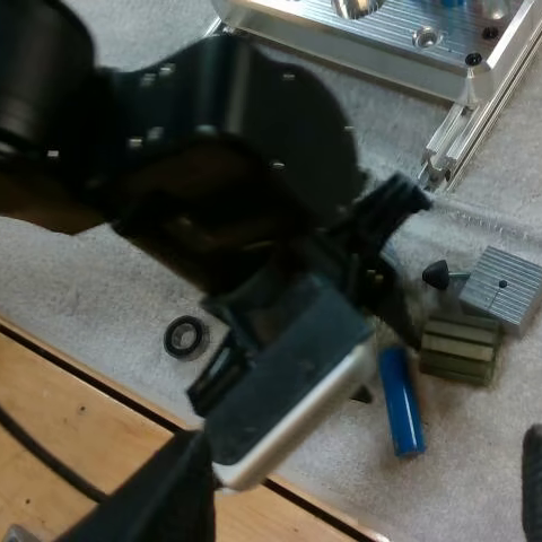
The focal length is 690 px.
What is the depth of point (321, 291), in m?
0.276
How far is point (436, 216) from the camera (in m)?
0.467
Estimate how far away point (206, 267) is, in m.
0.287
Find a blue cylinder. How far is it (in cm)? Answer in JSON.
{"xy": [403, 411], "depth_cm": 40.6}
